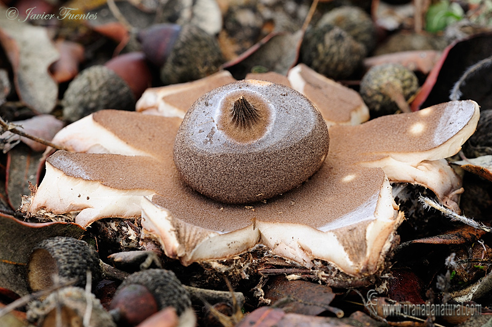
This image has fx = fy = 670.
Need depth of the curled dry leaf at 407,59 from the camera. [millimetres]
186 millimetres
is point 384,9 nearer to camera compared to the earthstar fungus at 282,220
no
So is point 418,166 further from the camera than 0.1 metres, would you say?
yes
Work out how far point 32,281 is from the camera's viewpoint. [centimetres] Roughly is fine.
12 centimetres
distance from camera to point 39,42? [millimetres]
198 millimetres
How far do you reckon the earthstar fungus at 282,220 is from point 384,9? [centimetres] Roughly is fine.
12 centimetres
